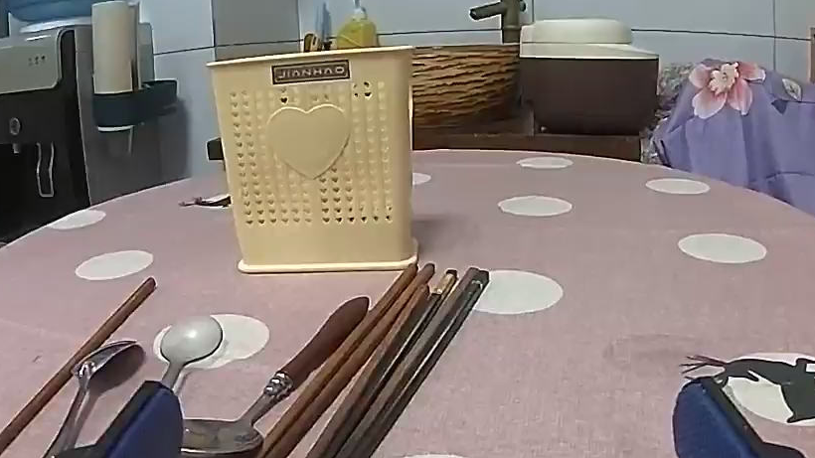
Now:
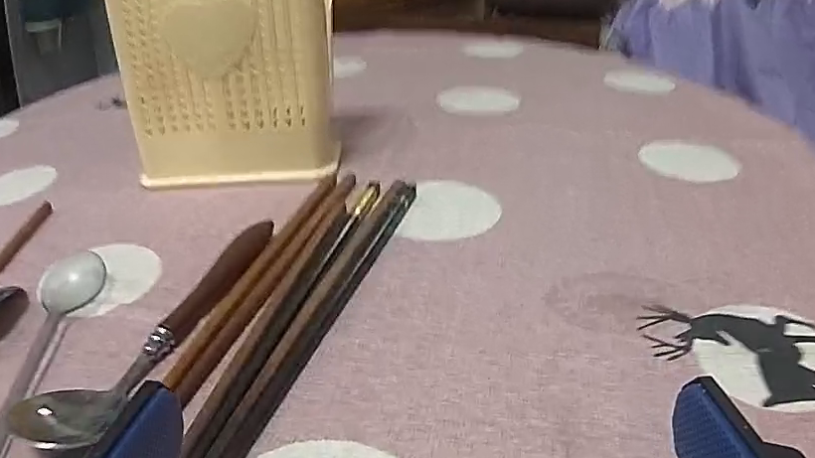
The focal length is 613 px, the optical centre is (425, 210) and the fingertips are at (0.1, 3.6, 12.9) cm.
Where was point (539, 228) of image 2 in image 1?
[595, 303]
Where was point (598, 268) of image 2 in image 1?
[647, 331]
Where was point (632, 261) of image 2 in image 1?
[675, 325]
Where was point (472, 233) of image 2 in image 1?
[538, 308]
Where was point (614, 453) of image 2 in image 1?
out of view
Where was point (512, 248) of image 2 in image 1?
[573, 319]
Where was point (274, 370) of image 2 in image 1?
[381, 407]
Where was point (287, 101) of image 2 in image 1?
[376, 200]
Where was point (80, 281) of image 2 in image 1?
[198, 339]
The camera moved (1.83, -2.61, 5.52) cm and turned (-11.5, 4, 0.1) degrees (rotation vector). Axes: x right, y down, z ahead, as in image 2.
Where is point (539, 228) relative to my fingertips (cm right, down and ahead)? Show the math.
Match in image 1: (595, 303)
Lens distortion: too large to triangulate
Depth: about 31.7 cm
Right of the camera = (x - centre x) * depth / focal length = (539 - 425) * 31.7 / 613 = 5.9 cm
Down from the camera = (y - centre y) * depth / focal length = (228 - 210) * 31.7 / 613 = 0.9 cm
From the fingertips = (right, down, depth) - fingertips = (5.9, 0.9, 31.7) - (0.1, 3.6, 12.9) = (5.8, -2.7, 18.8) cm
Would the fingertips close on that exact spot? no
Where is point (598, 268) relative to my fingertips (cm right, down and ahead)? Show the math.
Match in image 1: (647, 331)
Lens distortion: too large to triangulate
Depth: about 27.9 cm
Right of the camera: about 8.1 cm
Down from the camera: about 2.8 cm
From the fingertips = (right, down, depth) - fingertips = (8.1, 2.8, 27.9) - (0.1, 3.6, 12.9) = (8.0, -0.8, 15.0) cm
Would the fingertips close on that exact spot? no
